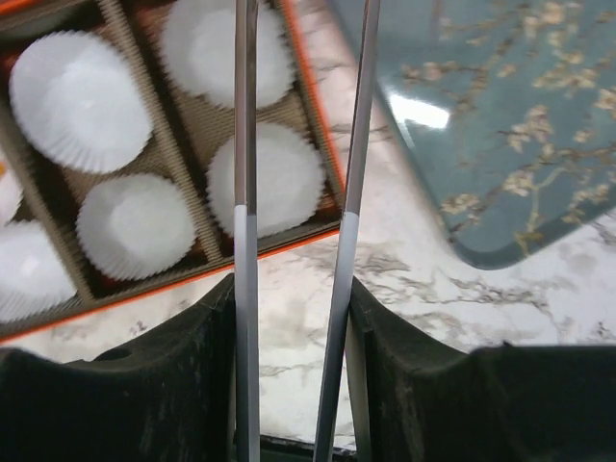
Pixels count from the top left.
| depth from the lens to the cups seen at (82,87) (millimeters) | 279 |
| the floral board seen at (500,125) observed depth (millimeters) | 305 |
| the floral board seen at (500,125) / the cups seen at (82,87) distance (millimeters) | 328 |
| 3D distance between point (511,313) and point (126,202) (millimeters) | 361 |
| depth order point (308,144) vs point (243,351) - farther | point (308,144) |
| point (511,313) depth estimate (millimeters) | 359 |
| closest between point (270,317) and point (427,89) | point (427,89) |
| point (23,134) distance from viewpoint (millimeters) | 264 |
